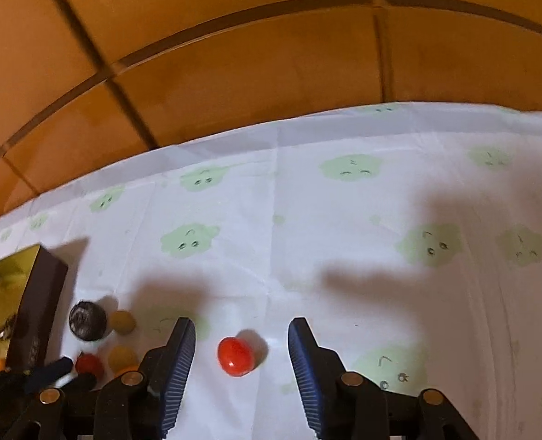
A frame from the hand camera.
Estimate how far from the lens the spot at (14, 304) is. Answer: The distance between the lens and the spot at (14, 304) is 11.6 inches.
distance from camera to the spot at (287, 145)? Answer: In this image, the depth of the spot at (287, 145) is roughly 13.7 inches.
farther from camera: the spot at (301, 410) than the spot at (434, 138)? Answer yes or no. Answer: No.
